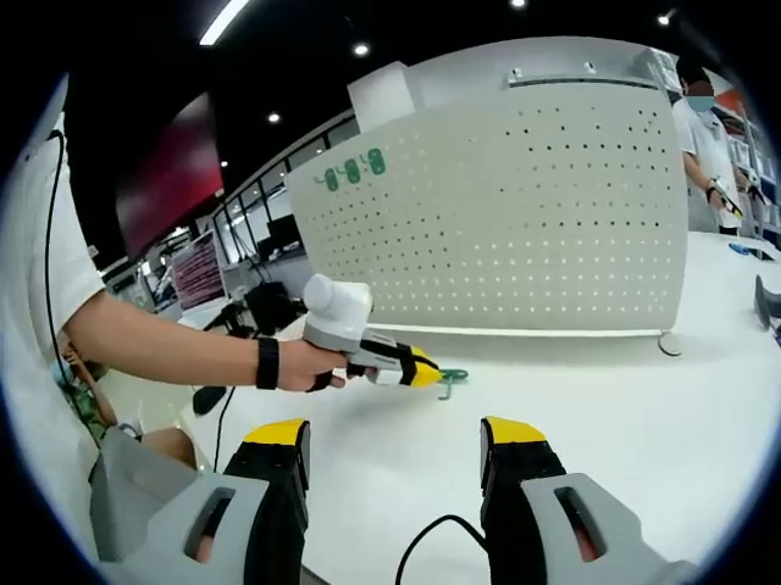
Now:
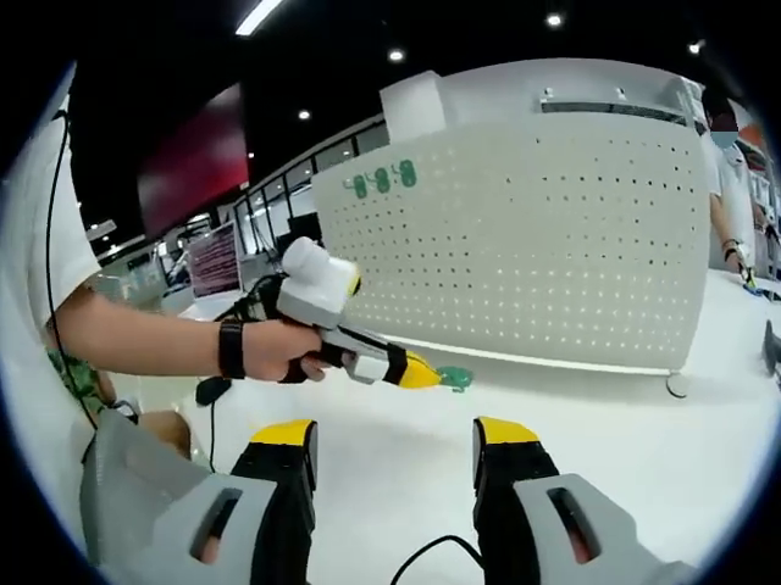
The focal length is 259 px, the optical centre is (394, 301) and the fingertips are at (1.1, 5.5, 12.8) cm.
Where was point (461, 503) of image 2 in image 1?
[462, 484]
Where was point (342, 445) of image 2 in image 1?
[338, 438]
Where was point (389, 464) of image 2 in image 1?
[388, 452]
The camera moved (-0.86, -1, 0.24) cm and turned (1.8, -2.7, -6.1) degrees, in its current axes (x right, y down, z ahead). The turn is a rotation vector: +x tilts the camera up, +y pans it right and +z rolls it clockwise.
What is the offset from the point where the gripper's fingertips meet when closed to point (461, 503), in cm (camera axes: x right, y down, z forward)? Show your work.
Match in image 1: (462, 484)
Lens distortion: too large to triangulate
Depth by eye ≈ 19.1 cm
Right of the camera ≈ 6.6 cm
Down from the camera ≈ 20.1 cm
From the fingertips = (right, down, depth) − fingertips = (6.6, 20.1, 19.1) − (1.1, 5.5, 12.8) = (5.5, 14.6, 6.3) cm
Would the fingertips close on that exact spot? no
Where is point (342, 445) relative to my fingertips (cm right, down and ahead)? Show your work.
Match in image 1: (338, 438)
Lens distortion: too large to triangulate
Depth by eye ≈ 29.6 cm
Right of the camera ≈ -6.9 cm
Down from the camera ≈ 18.9 cm
From the fingertips = (right, down, depth) − fingertips = (-6.9, 18.9, 29.6) − (1.1, 5.5, 12.8) = (-8.0, 13.4, 16.8) cm
Would the fingertips close on that exact spot? no
